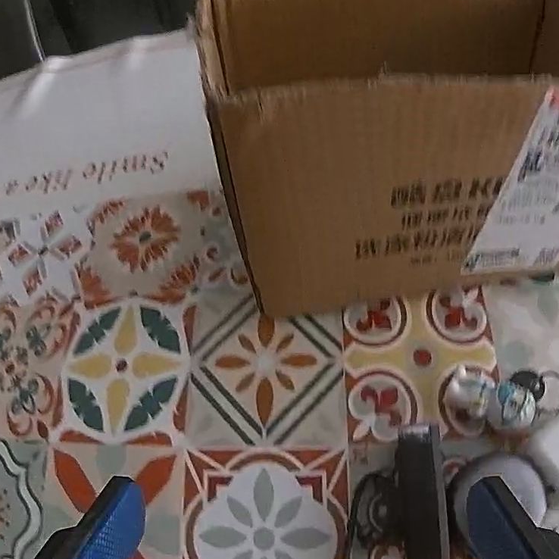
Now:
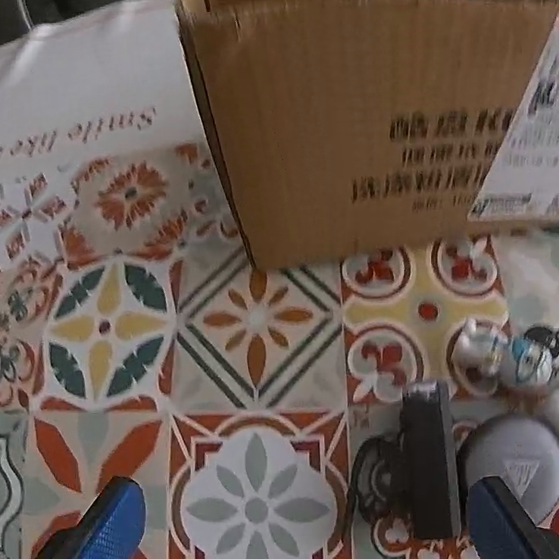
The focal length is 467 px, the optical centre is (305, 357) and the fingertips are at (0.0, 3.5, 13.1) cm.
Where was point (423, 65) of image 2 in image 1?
[423, 141]
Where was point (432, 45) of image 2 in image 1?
[432, 123]
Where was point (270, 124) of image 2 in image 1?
[284, 195]
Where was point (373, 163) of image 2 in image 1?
[375, 227]
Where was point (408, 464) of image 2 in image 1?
[402, 497]
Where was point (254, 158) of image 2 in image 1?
[269, 223]
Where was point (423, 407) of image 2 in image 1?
[417, 446]
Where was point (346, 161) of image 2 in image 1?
[351, 225]
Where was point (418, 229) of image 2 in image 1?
[414, 281]
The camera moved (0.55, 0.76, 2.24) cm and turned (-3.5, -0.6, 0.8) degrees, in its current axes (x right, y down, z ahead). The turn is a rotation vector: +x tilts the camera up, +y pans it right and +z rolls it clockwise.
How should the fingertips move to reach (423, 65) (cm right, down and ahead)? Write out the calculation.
Same point in image 1: (423, 141)
Lens distortion: too large to triangulate
Depth by eye ≈ 13.6 cm
Right of the camera ≈ 4.1 cm
Down from the camera ≈ -10.2 cm
Offset = (right, down, depth) - fingertips = (4.1, -10.2, 13.6) - (0.0, 3.5, 13.1) = (4.1, -13.7, 0.5) cm
Would the fingertips close on that exact spot? no
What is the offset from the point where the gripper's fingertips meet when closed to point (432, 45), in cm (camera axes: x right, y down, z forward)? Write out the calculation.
Same point in image 1: (432, 123)
Lens distortion: too large to triangulate
Depth by eye ≈ 12.8 cm
Right of the camera ≈ 4.3 cm
Down from the camera ≈ -10.6 cm
Offset = (right, down, depth) - fingertips = (4.3, -10.6, 12.8) - (0.0, 3.5, 13.1) = (4.3, -14.1, -0.3) cm
Would the fingertips close on that exact spot? no
